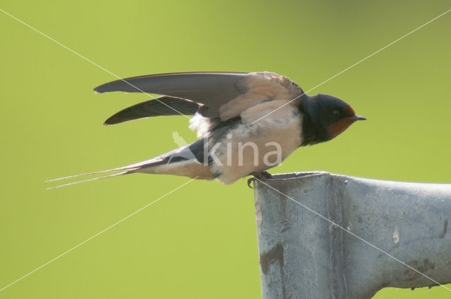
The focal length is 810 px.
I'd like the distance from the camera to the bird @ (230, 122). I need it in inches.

The estimated depth of the bird @ (230, 122) from the camera is 18.2 in.

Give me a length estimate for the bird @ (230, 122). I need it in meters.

Measured end to end, the bird @ (230, 122) is approximately 0.185 m.

